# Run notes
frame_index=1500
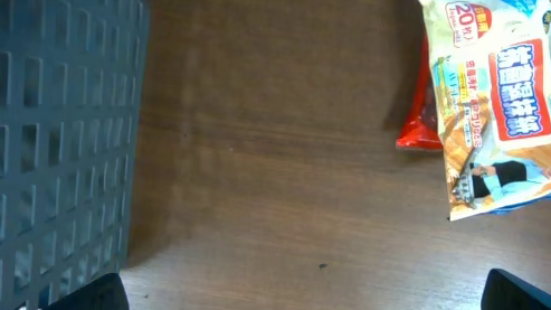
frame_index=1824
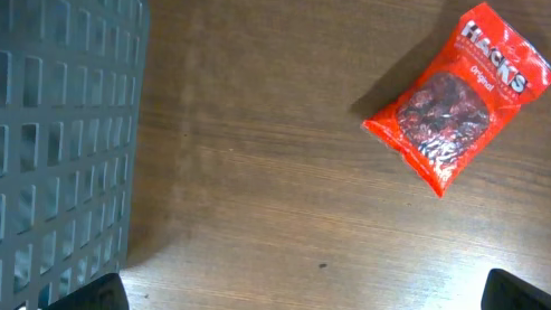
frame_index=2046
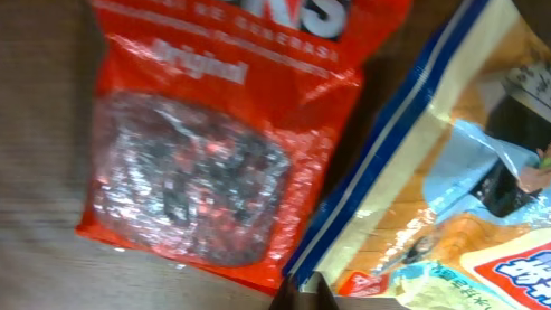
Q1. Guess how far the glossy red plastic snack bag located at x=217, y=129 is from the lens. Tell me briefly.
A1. Roughly 13.3 cm.

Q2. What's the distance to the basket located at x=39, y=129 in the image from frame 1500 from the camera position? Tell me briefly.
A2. 23.9 cm from the camera.

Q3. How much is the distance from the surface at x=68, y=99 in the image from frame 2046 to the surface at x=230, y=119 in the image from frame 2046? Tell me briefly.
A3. About 9.1 cm apart.

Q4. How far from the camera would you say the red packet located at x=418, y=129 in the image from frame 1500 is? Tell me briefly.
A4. Somewhere near 35.0 cm.

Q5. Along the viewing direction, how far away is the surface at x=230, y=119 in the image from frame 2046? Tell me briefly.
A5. About 13.1 cm.

